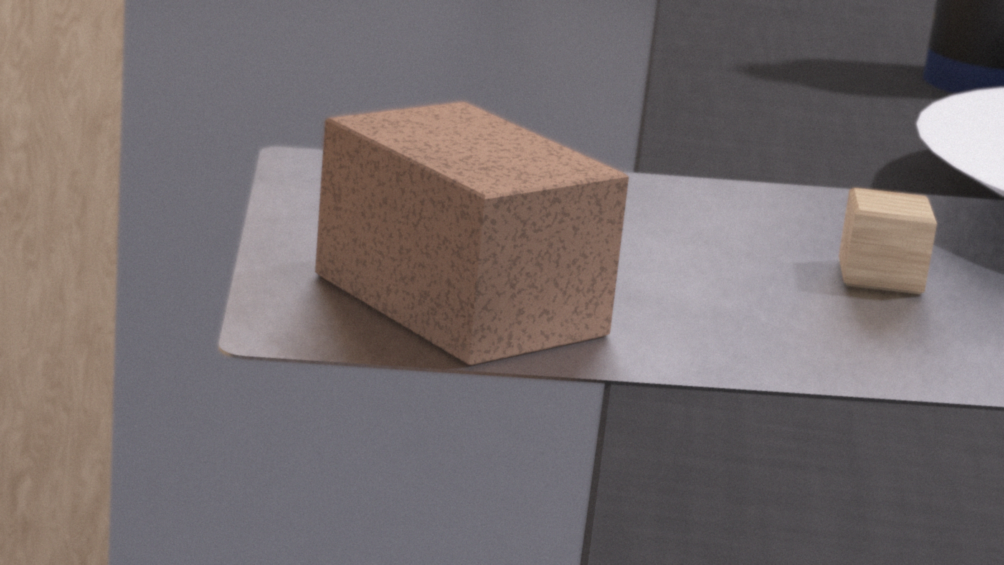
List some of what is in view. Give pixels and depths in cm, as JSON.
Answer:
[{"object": "cube", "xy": [887, 241], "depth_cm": 67.2}]

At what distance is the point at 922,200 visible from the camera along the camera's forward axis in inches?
27.03

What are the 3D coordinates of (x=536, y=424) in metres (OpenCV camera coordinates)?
(0.038, 0.158, 2.284)

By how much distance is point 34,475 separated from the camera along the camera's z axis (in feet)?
3.696

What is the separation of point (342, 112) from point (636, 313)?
2765 millimetres

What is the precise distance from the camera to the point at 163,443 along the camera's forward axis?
215.2cm

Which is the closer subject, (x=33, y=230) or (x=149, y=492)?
(x=33, y=230)

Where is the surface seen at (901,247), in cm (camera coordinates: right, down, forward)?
(13.1, -1.1, 67.2)

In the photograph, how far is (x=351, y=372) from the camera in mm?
2373

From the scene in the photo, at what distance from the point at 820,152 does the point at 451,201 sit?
289 mm

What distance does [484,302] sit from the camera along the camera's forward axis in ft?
1.906

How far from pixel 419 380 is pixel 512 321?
1.785 metres

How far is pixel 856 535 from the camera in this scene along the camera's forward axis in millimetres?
511

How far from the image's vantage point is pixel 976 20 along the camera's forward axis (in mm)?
926

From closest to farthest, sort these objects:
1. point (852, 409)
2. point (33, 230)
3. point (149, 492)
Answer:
point (852, 409) → point (33, 230) → point (149, 492)

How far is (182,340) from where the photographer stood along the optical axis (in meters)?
2.415

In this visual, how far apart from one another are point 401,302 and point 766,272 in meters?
0.142

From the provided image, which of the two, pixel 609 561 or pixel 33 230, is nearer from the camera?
pixel 609 561
